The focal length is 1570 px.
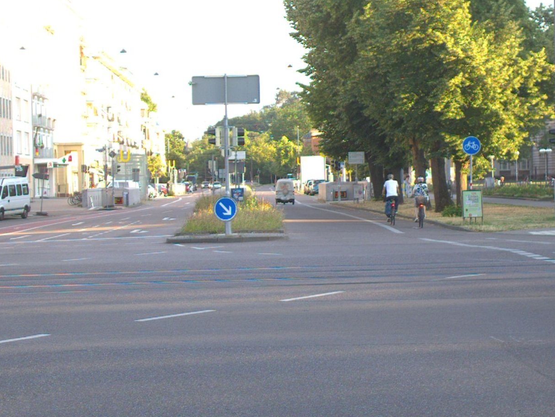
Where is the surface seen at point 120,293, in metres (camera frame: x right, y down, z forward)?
(-2.17, 1.17, 21.75)

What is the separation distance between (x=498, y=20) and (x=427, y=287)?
4907 cm

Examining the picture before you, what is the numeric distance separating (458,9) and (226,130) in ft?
50.0

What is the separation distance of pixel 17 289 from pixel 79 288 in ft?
3.11

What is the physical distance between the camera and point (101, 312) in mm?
18495

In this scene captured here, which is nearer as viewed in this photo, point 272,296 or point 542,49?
point 272,296

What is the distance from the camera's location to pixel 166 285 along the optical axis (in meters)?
23.4

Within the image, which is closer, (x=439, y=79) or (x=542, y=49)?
(x=439, y=79)

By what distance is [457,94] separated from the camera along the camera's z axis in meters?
57.6

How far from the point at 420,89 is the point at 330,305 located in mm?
40859

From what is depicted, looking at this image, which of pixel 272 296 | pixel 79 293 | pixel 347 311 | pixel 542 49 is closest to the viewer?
pixel 347 311

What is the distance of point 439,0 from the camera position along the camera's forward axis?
58.3 metres

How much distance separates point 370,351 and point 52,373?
315 cm

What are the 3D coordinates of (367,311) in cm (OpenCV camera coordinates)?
(105, 119, 1833)

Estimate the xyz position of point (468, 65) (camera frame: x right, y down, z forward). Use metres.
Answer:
(6.90, -5.15, 56.91)

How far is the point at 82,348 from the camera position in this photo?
15092 millimetres

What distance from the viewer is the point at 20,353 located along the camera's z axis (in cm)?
1460

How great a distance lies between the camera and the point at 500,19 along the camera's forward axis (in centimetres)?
6897

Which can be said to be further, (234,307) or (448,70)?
(448,70)

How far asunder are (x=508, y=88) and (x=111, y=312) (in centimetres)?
4151

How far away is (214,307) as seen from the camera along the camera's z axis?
19153 mm

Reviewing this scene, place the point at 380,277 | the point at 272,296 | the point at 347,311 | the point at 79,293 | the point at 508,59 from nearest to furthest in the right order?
the point at 347,311 → the point at 272,296 → the point at 79,293 → the point at 380,277 → the point at 508,59

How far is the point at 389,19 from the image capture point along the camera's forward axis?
5980 cm
